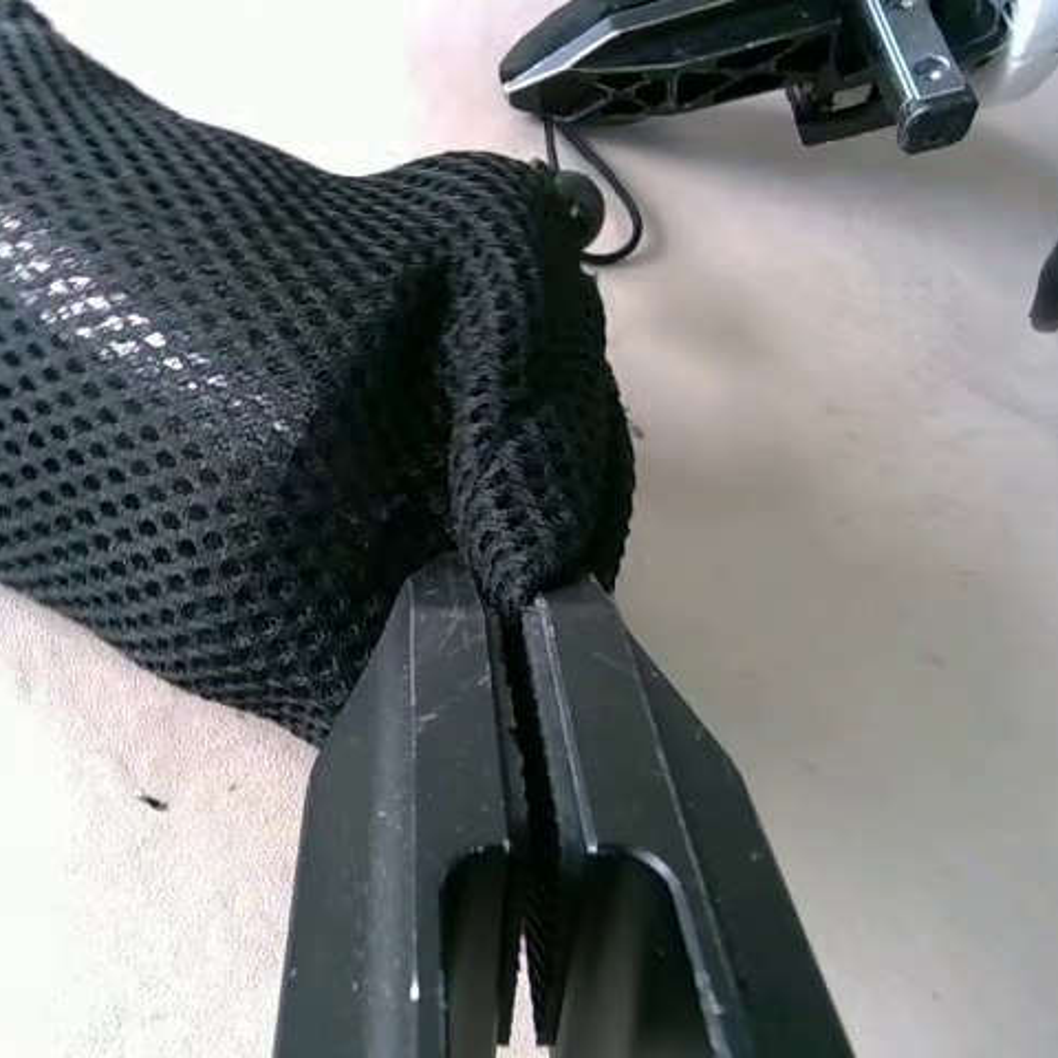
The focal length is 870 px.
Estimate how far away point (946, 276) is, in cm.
20.7
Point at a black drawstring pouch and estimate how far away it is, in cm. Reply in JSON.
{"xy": [186, 422], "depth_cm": 9.7}
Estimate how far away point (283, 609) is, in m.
0.10
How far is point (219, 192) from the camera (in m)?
0.11
